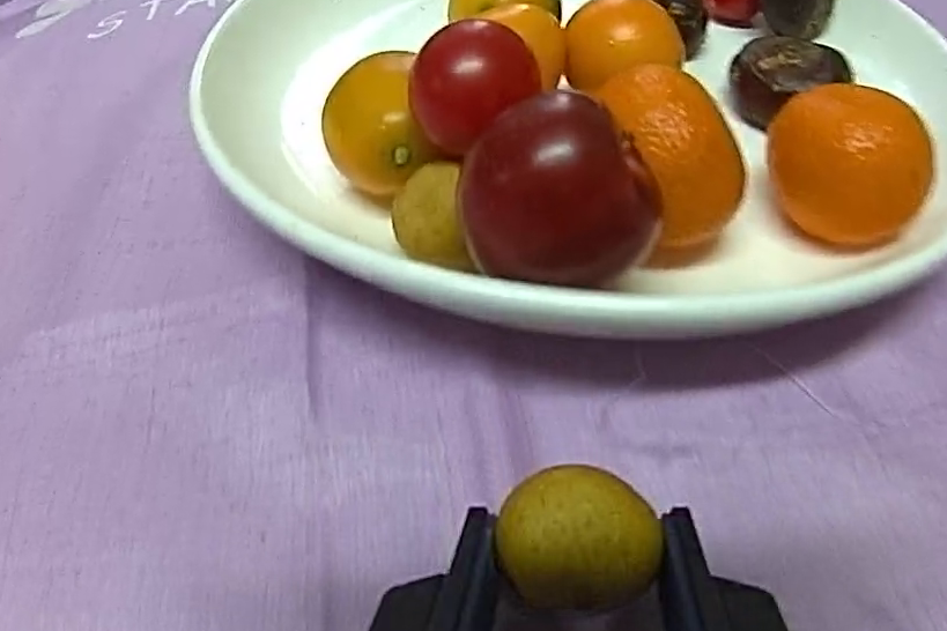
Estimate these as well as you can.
**If the orange seen at (848, 153) were mistakenly moved to exactly where the yellow-green fruit seen at (577, 539) is, would it shift to the right or left?**
left

**Suppose a tracker confused the two and placed the yellow-green fruit seen at (577, 539) at the orange seen at (848, 153)'s location. In the image, is its error toward the right or left?**
right

**Dragging both straight at the camera, does the orange seen at (848, 153) reach it after the yellow-green fruit seen at (577, 539)?**
yes

**If the picture loses rows of pixels from its top, does the orange seen at (848, 153) outlast the yellow-green fruit seen at (577, 539)?**
no

